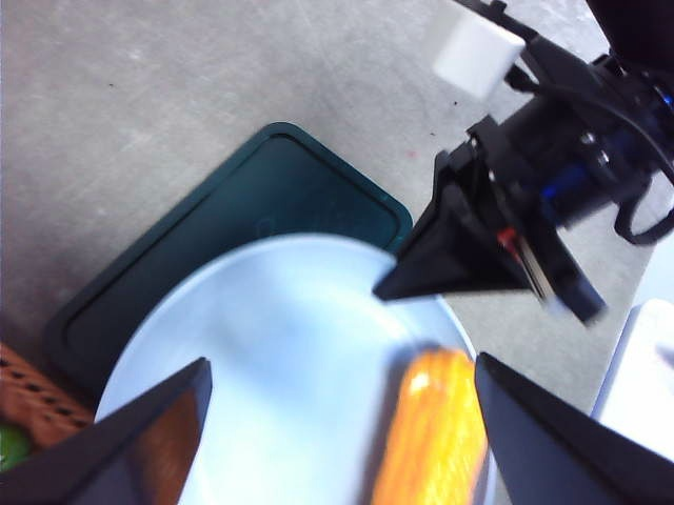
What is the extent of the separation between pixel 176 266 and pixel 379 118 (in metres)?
0.248

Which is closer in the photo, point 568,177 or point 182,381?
point 182,381

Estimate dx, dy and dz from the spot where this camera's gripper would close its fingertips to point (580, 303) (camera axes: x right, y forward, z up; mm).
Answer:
(97, 78, 9)

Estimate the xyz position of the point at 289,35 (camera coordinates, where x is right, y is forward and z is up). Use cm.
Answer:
(-5.8, 50.0, 22.7)

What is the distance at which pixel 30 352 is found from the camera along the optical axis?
32.5cm

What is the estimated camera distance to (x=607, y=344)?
17.04 inches

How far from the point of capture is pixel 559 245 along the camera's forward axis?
20.6 centimetres

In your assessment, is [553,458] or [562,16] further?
[562,16]

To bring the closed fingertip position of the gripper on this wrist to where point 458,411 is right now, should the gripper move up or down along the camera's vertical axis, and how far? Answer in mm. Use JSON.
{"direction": "down", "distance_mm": 54}

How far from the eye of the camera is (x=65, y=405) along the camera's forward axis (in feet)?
0.871

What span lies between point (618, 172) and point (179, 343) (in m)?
0.216

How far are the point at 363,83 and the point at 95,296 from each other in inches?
12.76

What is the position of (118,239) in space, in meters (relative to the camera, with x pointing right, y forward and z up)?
(-0.175, 0.372, 0.011)

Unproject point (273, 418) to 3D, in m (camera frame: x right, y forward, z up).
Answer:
(-0.039, 0.258, -0.089)

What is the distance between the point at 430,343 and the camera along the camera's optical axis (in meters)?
0.281

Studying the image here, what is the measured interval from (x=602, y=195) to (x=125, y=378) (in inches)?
8.85

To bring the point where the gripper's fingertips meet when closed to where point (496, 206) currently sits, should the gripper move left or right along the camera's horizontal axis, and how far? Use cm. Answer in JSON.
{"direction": "right", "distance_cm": 7.0}

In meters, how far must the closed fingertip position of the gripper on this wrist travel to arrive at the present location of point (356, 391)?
0.160

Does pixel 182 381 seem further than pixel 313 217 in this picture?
No

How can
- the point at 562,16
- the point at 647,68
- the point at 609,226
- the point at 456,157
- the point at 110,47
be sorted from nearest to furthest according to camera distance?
the point at 647,68, the point at 456,157, the point at 110,47, the point at 609,226, the point at 562,16

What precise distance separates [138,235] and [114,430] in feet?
1.043

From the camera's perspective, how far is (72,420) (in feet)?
0.860

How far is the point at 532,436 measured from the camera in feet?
0.300

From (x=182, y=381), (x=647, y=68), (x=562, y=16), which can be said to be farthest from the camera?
(x=562, y=16)

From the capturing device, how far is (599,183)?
205 millimetres

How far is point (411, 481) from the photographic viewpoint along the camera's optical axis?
243mm

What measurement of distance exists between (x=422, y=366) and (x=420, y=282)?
0.161ft
